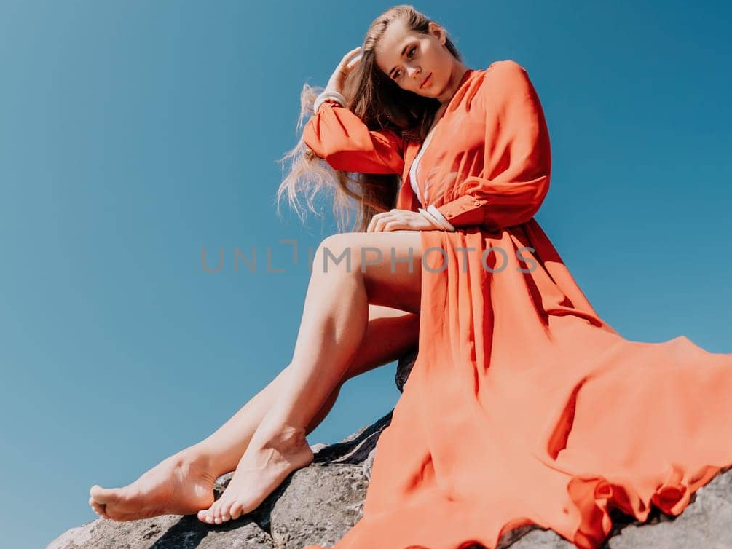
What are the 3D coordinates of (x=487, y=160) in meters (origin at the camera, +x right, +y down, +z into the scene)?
(0.51, -0.48, 2.71)

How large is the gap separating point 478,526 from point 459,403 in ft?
1.68

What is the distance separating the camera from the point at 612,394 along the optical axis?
1839 millimetres

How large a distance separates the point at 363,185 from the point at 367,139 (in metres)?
0.37

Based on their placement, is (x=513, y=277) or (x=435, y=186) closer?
(x=513, y=277)

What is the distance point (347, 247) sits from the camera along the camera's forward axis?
7.86 feet

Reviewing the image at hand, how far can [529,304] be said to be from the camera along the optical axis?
231cm

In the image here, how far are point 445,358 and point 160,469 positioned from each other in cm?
105

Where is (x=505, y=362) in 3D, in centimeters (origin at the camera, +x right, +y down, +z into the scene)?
(46, 29, 218)

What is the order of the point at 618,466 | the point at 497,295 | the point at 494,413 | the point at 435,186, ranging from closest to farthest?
the point at 618,466
the point at 494,413
the point at 497,295
the point at 435,186

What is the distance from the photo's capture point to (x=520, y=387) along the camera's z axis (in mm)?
2032

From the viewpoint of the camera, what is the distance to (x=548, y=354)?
215cm

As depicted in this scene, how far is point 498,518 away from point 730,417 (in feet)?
2.20

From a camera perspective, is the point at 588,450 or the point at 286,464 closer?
the point at 588,450

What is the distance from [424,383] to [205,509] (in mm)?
875

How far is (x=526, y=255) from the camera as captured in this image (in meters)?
2.55

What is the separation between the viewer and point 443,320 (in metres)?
2.35

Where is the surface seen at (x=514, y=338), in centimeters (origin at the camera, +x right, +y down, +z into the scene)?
(51, 22, 225)

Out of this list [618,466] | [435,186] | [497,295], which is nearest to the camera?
[618,466]

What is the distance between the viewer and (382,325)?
9.09 ft

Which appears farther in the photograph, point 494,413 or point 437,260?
point 437,260

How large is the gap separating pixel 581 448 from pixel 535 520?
31 cm

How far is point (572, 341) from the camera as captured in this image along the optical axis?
2.20 m
